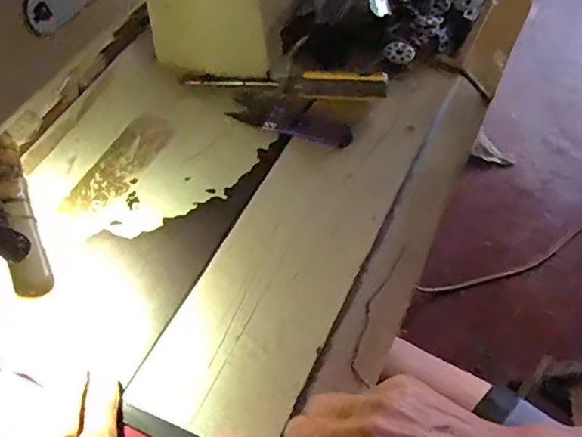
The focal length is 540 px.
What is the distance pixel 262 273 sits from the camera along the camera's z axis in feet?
1.144

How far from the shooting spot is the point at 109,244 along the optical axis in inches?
14.69

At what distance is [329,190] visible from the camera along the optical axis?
0.388 m

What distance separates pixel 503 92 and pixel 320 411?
1184mm

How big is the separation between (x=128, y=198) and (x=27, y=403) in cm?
15.1

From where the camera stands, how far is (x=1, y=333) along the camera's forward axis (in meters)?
0.328

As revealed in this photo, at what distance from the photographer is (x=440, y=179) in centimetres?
43.5

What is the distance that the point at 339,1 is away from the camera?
467 mm

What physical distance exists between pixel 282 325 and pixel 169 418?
8.4 cm

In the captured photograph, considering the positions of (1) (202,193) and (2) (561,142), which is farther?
(2) (561,142)

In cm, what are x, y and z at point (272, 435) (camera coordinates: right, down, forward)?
(-1.0, 12.1, 30.1)

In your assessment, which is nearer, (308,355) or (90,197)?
(308,355)

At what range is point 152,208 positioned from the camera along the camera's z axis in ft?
1.272

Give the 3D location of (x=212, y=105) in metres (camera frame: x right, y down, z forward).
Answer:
(-0.064, -0.093, 0.445)

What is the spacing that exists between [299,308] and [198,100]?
0.205m

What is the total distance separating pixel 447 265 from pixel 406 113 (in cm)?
93.6

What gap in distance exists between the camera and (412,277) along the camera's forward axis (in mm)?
375

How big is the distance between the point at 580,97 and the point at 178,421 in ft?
4.573

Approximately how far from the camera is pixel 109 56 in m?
0.462

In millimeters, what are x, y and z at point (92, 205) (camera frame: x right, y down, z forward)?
(-143, -10, 392)

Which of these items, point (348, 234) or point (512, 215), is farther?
point (512, 215)

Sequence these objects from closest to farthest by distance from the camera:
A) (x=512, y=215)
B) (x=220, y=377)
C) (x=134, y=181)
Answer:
1. (x=220, y=377)
2. (x=134, y=181)
3. (x=512, y=215)

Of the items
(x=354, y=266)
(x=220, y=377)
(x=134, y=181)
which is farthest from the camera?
(x=134, y=181)
